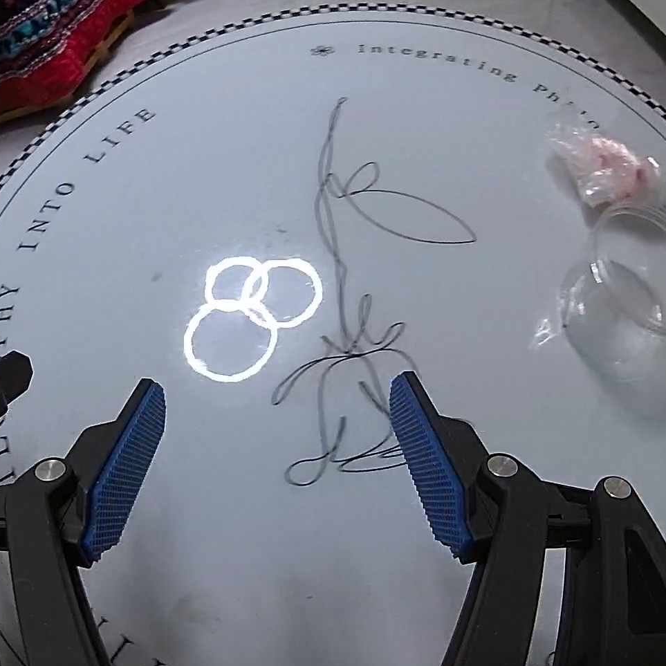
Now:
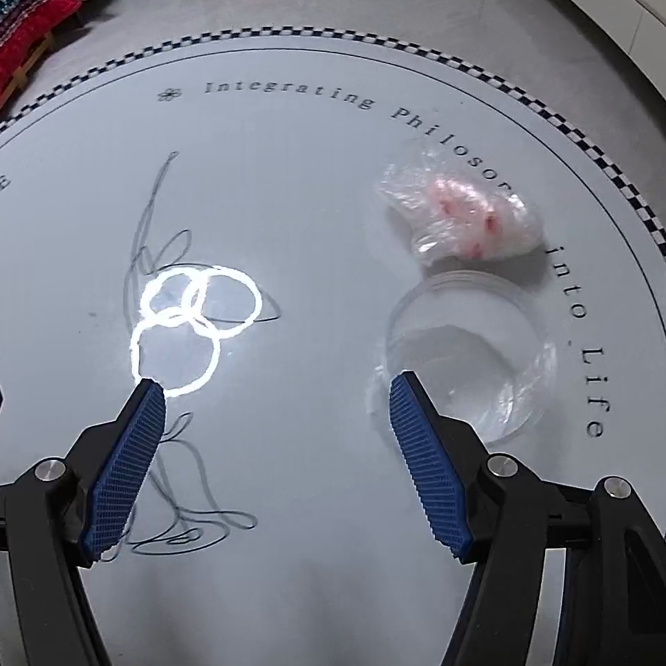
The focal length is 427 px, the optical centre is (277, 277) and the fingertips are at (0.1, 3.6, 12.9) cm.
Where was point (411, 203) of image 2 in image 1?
[578, 154]
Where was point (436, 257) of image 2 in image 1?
[598, 200]
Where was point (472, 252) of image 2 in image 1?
[624, 199]
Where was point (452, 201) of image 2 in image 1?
[608, 155]
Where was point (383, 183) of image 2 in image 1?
[553, 135]
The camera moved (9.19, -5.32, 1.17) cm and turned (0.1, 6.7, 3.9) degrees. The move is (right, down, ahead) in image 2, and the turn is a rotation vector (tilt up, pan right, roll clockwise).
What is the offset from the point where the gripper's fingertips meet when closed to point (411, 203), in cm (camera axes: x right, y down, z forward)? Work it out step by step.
Match in image 1: (578, 154)
Lens distortion: too large to triangulate
Estimated depth: about 23.9 cm
Right of the camera: about 7.9 cm
Down from the camera: about -4.3 cm
Offset = (right, down, depth) - fingertips = (7.9, -4.3, 23.9) - (0.1, 3.6, 12.9) = (7.8, -7.9, 11.0) cm
Between the fingers? no
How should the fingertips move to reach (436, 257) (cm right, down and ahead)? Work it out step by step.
Match in image 1: (598, 200)
Lens distortion: too large to triangulate
Estimated depth: about 23.6 cm
Right of the camera: about 9.2 cm
Down from the camera: about -1.1 cm
Offset = (right, down, depth) - fingertips = (9.2, -1.1, 23.6) - (0.1, 3.6, 12.9) = (9.1, -4.7, 10.7) cm
Between the fingers? no
